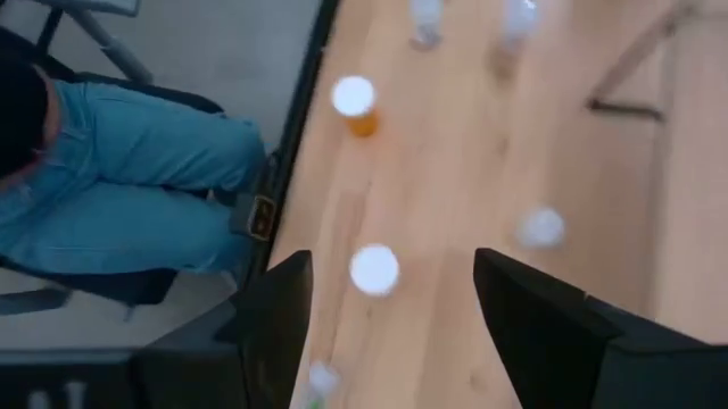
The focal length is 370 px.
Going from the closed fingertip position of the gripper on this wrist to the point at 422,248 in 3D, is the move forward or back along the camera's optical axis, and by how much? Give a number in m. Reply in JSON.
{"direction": "forward", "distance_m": 0.293}

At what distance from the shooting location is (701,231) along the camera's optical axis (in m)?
0.359

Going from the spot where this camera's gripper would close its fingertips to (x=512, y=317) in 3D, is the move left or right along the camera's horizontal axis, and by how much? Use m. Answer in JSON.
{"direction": "right", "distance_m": 0.024}

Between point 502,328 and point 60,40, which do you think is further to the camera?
point 60,40

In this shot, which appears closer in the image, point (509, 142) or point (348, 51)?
point (509, 142)

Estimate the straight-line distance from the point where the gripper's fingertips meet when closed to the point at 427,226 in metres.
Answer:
0.303

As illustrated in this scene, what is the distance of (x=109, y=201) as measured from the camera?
0.675 metres

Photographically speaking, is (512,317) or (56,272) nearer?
(512,317)

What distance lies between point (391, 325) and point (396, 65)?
1.004 feet

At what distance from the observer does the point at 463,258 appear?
1.288 ft

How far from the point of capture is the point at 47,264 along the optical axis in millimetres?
632

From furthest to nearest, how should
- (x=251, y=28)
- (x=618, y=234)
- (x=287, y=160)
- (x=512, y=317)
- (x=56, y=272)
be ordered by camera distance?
1. (x=251, y=28)
2. (x=56, y=272)
3. (x=287, y=160)
4. (x=618, y=234)
5. (x=512, y=317)

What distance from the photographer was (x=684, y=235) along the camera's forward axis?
361 mm

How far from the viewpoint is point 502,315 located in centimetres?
9.1

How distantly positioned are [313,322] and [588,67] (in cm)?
41.8

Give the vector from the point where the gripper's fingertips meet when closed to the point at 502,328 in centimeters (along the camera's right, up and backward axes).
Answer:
(2.4, -1.2, 1.8)

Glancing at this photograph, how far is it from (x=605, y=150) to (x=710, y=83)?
12.9 centimetres

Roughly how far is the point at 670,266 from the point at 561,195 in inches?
4.66

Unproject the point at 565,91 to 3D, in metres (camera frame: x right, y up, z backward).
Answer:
(0.227, 0.127, -0.412)

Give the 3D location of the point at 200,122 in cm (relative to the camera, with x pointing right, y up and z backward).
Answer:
(-33.5, 17.0, -76.2)

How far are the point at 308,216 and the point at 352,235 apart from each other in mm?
57

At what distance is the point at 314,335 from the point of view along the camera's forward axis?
40.2 centimetres

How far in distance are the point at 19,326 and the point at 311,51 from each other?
1.611 meters

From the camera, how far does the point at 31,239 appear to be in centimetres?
61.1

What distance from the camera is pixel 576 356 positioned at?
0.213ft

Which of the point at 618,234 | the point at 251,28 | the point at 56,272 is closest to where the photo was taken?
the point at 618,234

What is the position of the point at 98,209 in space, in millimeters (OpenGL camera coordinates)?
(-477, -9, -662)
